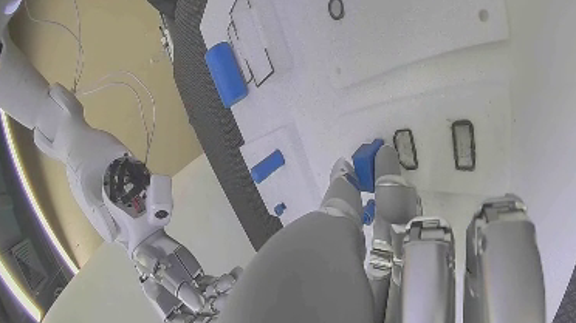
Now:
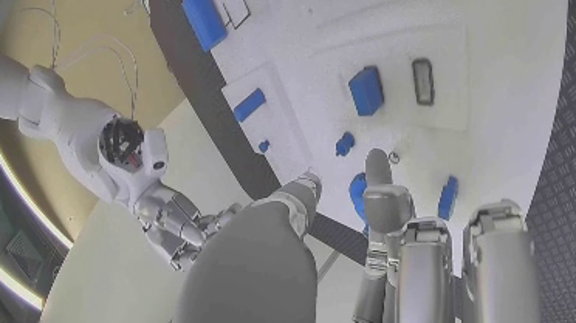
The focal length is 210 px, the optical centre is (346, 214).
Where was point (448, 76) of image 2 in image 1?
[490, 138]
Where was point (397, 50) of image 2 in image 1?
[434, 111]
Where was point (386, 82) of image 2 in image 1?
[421, 146]
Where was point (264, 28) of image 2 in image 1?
[287, 87]
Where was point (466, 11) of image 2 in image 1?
[509, 66]
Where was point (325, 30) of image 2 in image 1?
[354, 90]
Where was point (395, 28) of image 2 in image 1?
[432, 87]
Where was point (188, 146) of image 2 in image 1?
[202, 200]
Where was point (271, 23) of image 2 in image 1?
[295, 82]
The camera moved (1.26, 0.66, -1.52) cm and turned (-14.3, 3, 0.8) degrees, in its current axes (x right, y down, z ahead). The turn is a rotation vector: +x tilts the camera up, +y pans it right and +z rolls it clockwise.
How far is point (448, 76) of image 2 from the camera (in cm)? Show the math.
Match in image 1: (490, 138)
Lens distortion: too large to triangulate
Depth ~ 9.8 cm
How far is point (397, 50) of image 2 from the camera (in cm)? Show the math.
Match in image 1: (434, 111)
Lens distortion: too large to triangulate
Depth ~ 10.6 cm
